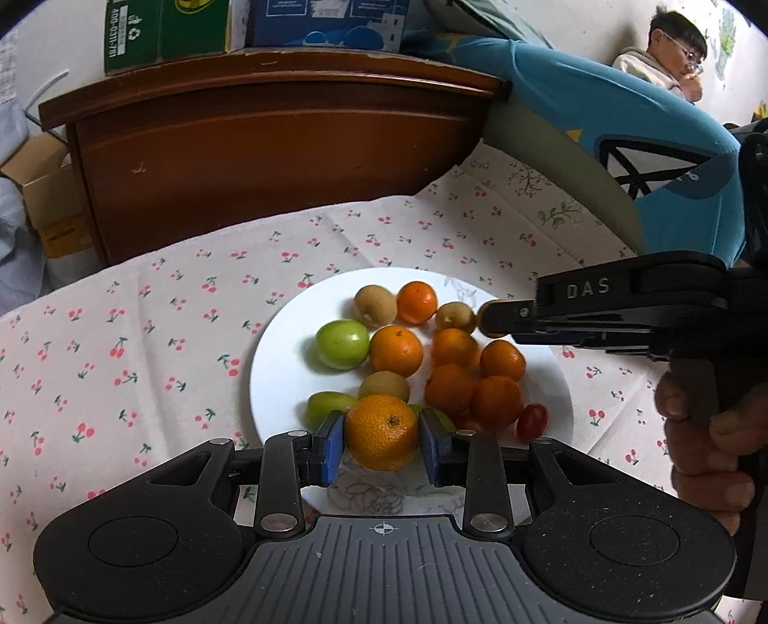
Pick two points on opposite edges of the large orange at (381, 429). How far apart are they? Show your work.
Physical size ≈ 3.2 cm
Opposite edges: (379, 471), (384, 394)
Size in the image = √((384 − 379)² + (471 − 394)²) = 77 px
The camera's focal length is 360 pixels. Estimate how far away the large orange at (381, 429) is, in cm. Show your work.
Depth = focal length × physical size / size in the image = 360 × 3.2 / 77 = 15.0 cm
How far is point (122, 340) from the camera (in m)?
0.20
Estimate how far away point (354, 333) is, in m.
0.21
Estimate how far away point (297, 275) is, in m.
0.28
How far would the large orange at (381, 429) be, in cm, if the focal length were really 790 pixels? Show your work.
Depth = focal length × physical size / size in the image = 790 × 3.2 / 77 = 32.8 cm
